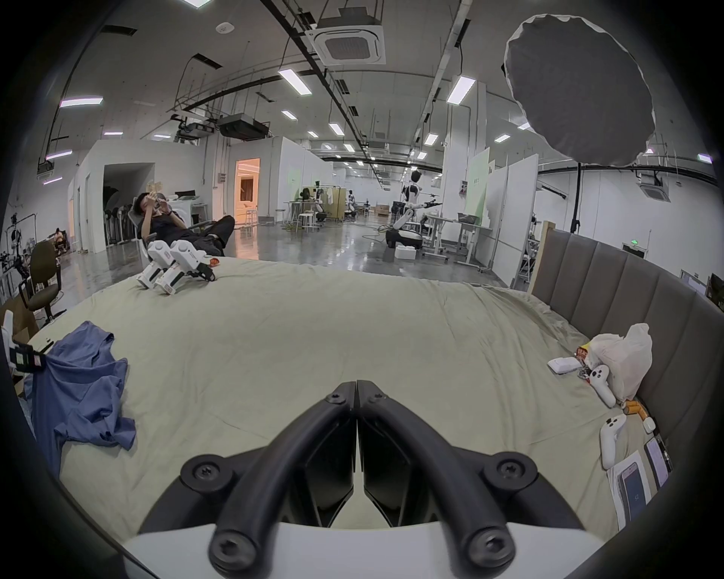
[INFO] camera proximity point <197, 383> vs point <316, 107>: Point <197, 383>.
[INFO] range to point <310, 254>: 11.0 feet.
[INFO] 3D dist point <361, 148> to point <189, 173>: 19.5 feet.
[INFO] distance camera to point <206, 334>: 1.4 feet.
